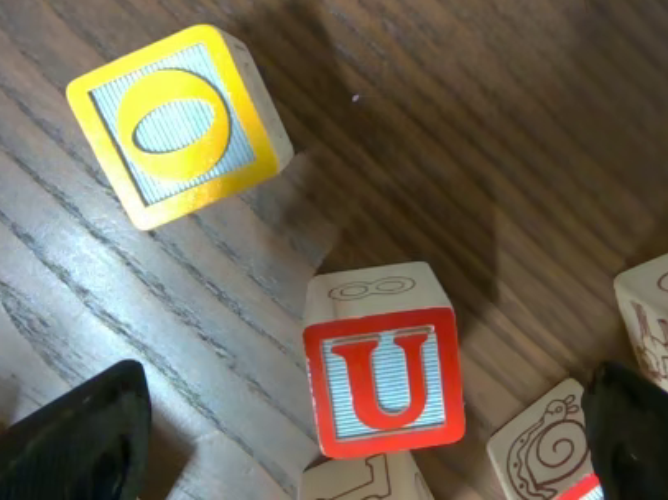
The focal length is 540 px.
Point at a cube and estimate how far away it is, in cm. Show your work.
Location: (173, 106)
Endpoints: (145, 46), (215, 199)
Span in pixels = sqrt((215 - 145)**2 + (199 - 46)**2) = 168 px
Real span ~ 2.9 cm
Depth = focal length * real span / span in pixels = 540 * 2.9 / 168 = 9.3 cm
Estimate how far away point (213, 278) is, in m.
0.13
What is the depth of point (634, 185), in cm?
13.2
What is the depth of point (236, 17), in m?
0.12
